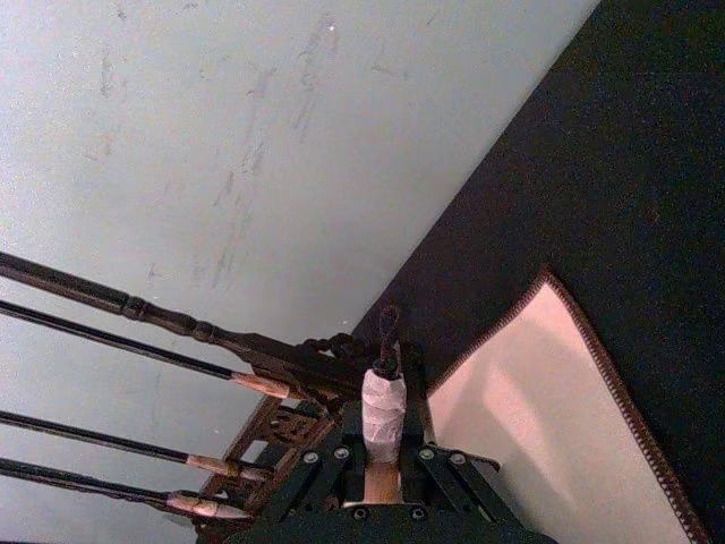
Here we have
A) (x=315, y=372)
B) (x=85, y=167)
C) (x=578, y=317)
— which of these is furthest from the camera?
(x=85, y=167)

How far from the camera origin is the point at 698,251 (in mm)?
183

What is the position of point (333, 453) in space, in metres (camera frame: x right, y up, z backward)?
(-0.008, -0.056, -0.137)

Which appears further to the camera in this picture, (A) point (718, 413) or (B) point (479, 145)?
(B) point (479, 145)

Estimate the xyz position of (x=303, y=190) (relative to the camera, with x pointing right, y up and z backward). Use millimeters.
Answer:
(-50, 72, -395)

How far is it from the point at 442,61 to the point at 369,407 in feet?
0.917

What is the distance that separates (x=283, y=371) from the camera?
0.280 metres

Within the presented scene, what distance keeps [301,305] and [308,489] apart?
367 millimetres

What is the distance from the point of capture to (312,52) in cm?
32.0

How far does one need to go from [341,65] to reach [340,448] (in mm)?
280

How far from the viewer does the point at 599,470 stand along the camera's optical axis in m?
0.186

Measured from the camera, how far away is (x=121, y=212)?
15.77 inches

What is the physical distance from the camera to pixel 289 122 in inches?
13.91

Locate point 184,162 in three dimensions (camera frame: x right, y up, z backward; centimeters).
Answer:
(-14.7, 9.2, -37.2)

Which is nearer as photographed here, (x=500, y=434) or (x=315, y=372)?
(x=500, y=434)

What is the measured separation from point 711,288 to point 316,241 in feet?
1.038

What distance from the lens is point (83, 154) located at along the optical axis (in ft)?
1.190

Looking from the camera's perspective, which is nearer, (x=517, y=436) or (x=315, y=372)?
(x=517, y=436)

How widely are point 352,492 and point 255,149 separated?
297 mm

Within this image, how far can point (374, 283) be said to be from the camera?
0.469 m

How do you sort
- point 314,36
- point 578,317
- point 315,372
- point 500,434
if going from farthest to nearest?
point 314,36
point 315,372
point 500,434
point 578,317

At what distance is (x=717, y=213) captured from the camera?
0.181m

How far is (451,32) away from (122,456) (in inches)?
28.79
